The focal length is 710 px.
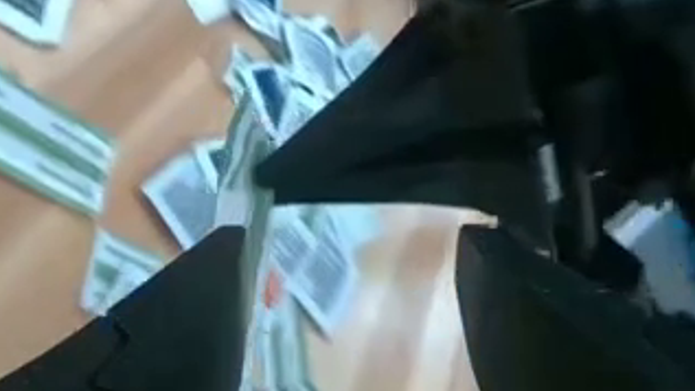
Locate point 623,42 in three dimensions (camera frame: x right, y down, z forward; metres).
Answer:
(0.070, -0.039, 0.184)

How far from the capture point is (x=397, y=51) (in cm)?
21.7

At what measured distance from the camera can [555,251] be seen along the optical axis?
208mm

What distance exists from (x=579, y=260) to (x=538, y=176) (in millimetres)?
39

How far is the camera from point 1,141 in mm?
257

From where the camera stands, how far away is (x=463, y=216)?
1.826ft

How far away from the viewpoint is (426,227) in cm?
50.3

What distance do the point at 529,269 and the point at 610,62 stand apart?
11.5cm

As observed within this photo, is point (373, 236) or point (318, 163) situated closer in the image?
point (318, 163)

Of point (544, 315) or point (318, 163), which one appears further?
point (318, 163)

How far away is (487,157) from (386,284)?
0.823ft

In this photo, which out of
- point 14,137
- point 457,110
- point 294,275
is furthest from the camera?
point 294,275

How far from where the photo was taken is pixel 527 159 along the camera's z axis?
196 mm

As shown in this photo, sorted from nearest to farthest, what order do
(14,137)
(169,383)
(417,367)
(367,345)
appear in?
1. (169,383)
2. (14,137)
3. (367,345)
4. (417,367)

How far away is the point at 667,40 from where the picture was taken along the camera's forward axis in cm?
17.6

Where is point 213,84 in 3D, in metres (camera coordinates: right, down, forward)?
(-0.071, -0.058, 0.367)

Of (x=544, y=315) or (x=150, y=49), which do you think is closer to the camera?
(x=544, y=315)

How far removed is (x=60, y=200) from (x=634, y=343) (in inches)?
9.63

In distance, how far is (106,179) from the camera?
0.961 feet

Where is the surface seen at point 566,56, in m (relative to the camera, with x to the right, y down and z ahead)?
(0.057, -0.037, 0.188)

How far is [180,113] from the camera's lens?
0.340m

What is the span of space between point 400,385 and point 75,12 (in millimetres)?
269

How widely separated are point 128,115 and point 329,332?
156 millimetres
